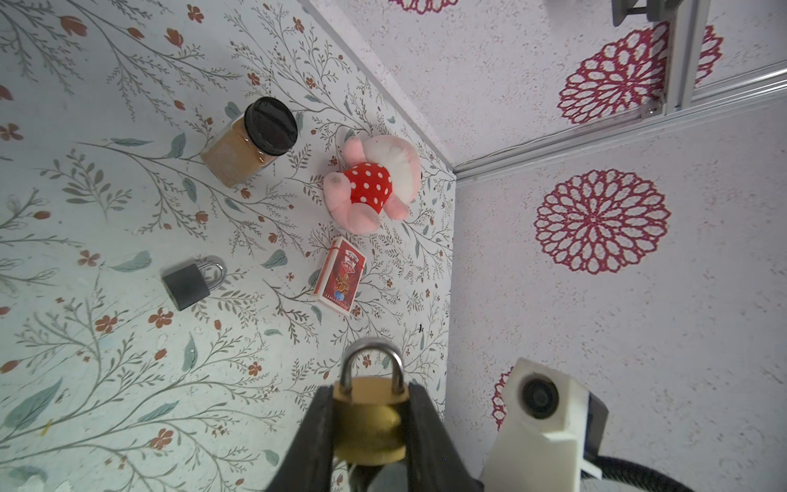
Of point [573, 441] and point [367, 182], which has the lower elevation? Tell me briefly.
Point [367, 182] is lower.
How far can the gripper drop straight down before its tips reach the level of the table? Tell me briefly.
I'd estimate 24 centimetres.
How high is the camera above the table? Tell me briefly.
The camera is at 31 centimetres.
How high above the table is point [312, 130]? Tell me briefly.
Its height is 0 centimetres.
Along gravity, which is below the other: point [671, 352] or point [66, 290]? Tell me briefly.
It's point [66, 290].
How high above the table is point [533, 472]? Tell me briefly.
Its height is 26 centimetres.
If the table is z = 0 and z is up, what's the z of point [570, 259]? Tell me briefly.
It's 23 centimetres up.
